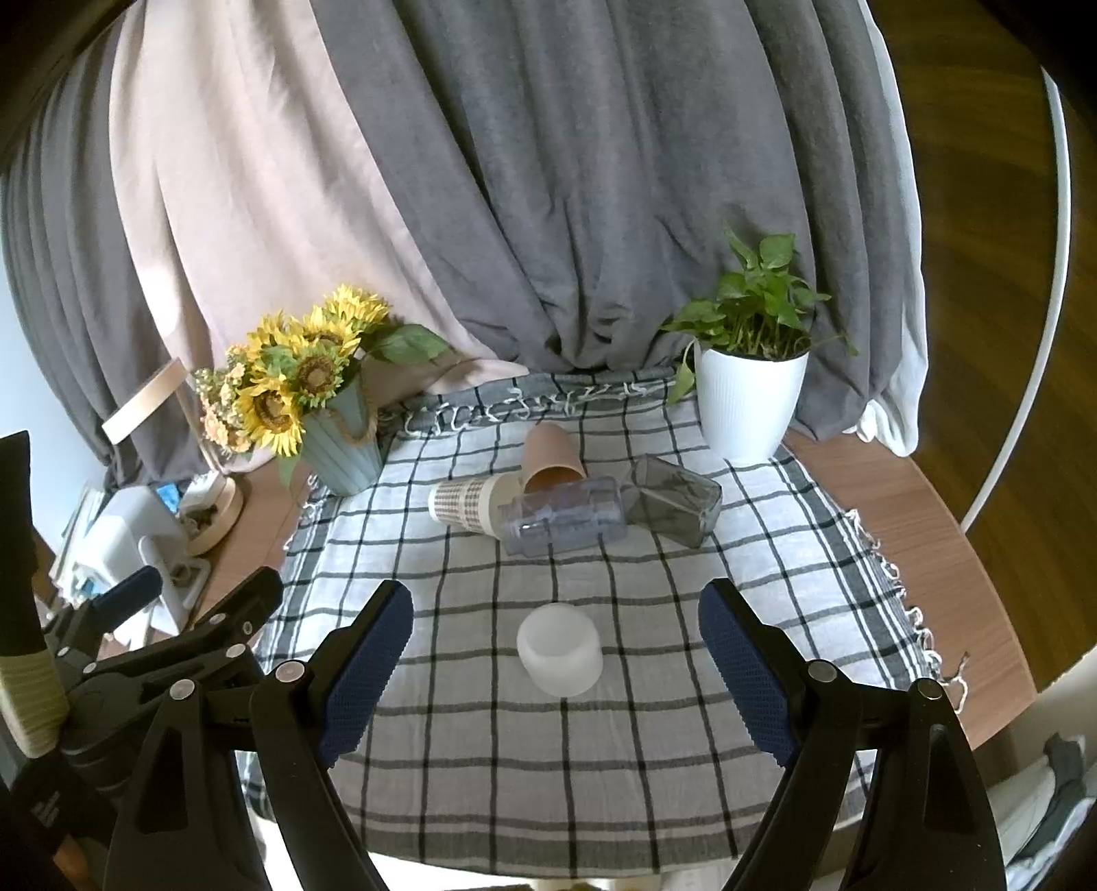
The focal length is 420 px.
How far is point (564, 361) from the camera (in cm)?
62.8
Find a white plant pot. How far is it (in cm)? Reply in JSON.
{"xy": [744, 397], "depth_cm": 42.4}
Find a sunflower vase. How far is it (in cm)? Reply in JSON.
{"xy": [341, 449], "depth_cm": 51.0}
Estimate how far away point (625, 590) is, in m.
0.393
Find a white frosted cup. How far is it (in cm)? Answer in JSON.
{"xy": [557, 639], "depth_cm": 29.9}
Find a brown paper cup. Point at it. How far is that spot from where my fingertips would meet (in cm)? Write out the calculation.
Where the fingertips would meet: pixel (556, 585), depth ≈ 12.9 cm
Brown paper cup: pixel (550, 456), depth ≈ 45.5 cm
Forward = object depth - fingertip depth = 45.5 - 12.9 = 32.6 cm
Right of the fingertips ≈ -0.4 cm
Down from the fingertips ≈ -5.1 cm
Distance = sqrt(forward^2 + right^2 + down^2) = sqrt(32.6^2 + (-0.4)^2 + (-5.1)^2) = 33.0 cm
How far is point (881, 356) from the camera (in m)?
0.402
